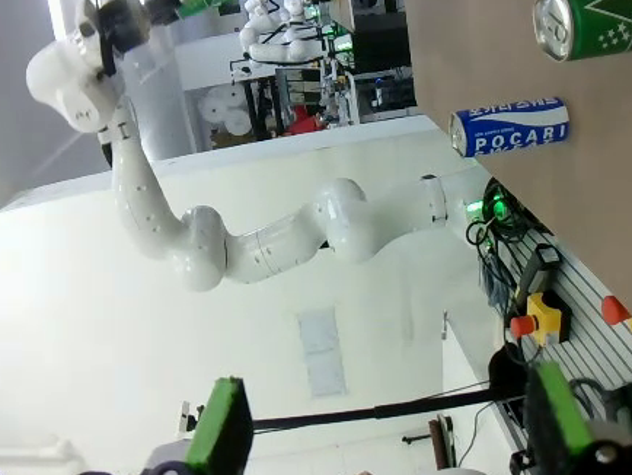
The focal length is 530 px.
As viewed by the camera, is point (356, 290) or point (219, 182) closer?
point (219, 182)

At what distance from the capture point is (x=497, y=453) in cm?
107.4

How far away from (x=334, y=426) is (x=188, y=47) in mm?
4159

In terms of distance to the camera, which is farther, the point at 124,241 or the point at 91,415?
the point at 91,415

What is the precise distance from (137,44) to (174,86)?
462.2 cm

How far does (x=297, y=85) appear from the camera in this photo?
3629mm

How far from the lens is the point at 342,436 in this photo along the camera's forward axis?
281.0cm

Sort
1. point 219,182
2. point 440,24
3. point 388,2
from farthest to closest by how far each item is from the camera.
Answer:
point 388,2
point 219,182
point 440,24

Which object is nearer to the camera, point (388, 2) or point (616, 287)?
point (616, 287)

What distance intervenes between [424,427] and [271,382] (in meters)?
0.957

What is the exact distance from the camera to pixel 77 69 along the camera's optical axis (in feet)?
2.608

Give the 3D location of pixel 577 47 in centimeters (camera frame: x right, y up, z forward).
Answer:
(15.6, 11.4, 27.5)

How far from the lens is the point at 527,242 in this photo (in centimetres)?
95.4

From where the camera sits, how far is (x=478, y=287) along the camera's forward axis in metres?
2.445

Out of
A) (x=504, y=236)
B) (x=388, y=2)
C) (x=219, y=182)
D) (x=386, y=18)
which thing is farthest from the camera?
(x=388, y=2)

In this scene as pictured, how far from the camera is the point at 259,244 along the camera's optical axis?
1.081m

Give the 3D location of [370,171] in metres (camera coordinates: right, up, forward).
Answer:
(0.214, 0.260, 2.055)

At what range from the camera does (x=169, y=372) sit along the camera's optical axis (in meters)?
2.464

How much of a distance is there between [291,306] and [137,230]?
1.426 meters

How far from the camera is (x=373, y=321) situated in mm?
2448

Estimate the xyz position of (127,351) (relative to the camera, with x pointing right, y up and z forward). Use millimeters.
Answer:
(-908, -550, 2390)

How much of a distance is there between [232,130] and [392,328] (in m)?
3.739

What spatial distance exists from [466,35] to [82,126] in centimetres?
67.7
